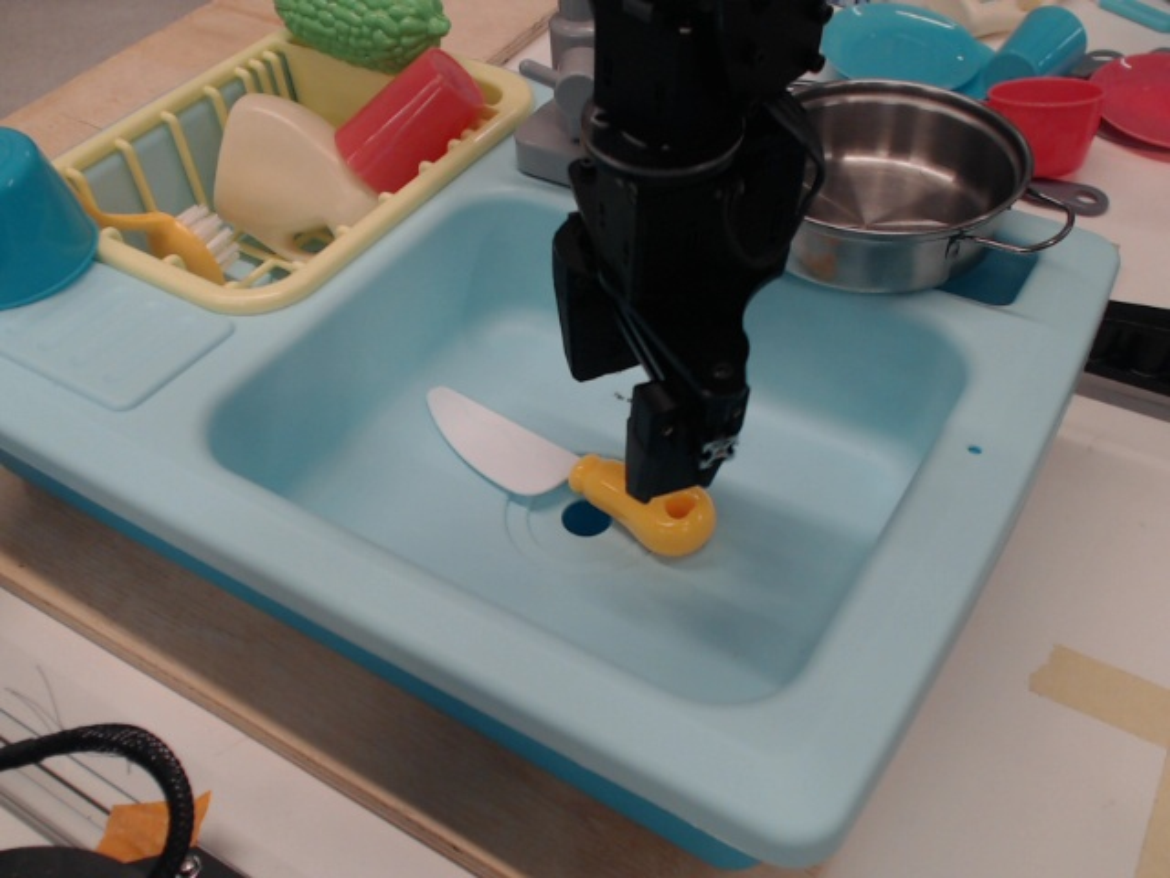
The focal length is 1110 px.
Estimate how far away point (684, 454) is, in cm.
31.8
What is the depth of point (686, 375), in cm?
27.6
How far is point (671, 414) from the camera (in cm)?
28.7
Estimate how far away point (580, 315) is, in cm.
34.4
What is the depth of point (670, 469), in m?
0.320
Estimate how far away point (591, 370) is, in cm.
36.4
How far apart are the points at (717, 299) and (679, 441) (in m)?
0.039
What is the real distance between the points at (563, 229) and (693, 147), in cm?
8.2
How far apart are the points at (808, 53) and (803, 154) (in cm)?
2.4
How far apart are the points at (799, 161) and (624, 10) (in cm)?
6.0
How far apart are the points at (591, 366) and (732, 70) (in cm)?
13.9
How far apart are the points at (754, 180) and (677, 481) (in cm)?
9.4
